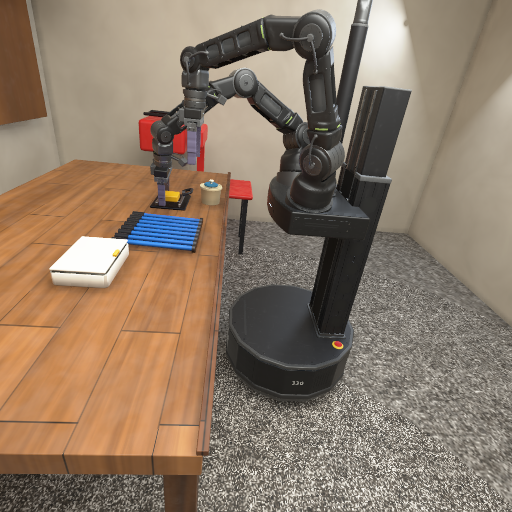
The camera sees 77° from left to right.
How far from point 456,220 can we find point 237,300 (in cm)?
210.8

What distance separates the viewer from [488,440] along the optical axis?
133.4cm

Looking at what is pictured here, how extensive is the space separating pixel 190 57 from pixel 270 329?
1.057 meters

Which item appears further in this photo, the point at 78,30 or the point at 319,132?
the point at 78,30

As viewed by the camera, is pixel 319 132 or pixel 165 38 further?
pixel 165 38

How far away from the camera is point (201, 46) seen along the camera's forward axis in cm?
84.4

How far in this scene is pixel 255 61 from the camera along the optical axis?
2537 mm

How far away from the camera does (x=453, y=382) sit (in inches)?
62.80

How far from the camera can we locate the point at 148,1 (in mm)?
2325

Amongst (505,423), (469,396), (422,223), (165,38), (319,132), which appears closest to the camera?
(319,132)

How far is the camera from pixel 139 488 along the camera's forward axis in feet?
3.422

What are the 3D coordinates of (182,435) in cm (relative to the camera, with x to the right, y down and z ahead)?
(-11.1, 27.0, 47.9)

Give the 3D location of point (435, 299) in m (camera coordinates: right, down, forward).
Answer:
(1.276, 0.309, 2.263)

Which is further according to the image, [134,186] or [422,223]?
[422,223]

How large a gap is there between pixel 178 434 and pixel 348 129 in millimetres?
2876

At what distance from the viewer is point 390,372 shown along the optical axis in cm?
160.8

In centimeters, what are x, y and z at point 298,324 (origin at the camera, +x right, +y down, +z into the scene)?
(19.6, 31.6, 147.1)

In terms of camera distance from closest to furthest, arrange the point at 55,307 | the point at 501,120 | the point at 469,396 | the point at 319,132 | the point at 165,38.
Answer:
1. the point at 55,307
2. the point at 319,132
3. the point at 469,396
4. the point at 501,120
5. the point at 165,38

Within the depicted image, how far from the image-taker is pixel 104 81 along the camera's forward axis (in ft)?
8.373

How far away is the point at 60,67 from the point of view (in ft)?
8.177

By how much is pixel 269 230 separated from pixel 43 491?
2.383 m

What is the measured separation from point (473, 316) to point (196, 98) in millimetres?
2201

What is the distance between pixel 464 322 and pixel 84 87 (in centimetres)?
330.0
